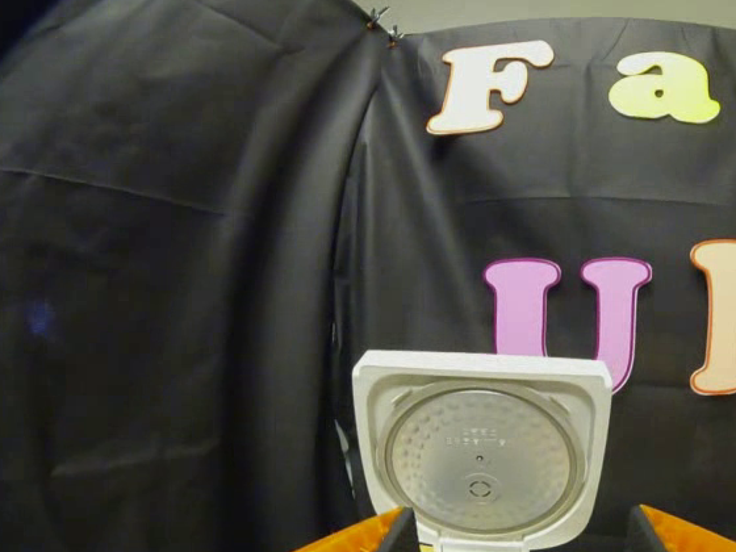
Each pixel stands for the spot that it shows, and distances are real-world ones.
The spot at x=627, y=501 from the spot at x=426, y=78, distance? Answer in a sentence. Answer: The distance from the spot at x=627, y=501 to the spot at x=426, y=78 is 115.5 centimeters.
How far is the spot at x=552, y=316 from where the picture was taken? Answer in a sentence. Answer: Seen from the camera, the spot at x=552, y=316 lies at a depth of 66.6 centimeters.
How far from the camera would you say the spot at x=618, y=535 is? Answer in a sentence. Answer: The spot at x=618, y=535 has a depth from the camera of 50.6 centimeters.
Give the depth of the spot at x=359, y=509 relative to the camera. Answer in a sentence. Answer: From where the picture was taken, the spot at x=359, y=509 is about 77.2 centimeters away.
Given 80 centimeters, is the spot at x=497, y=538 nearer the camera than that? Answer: Yes
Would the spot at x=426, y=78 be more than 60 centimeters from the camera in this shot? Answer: Yes
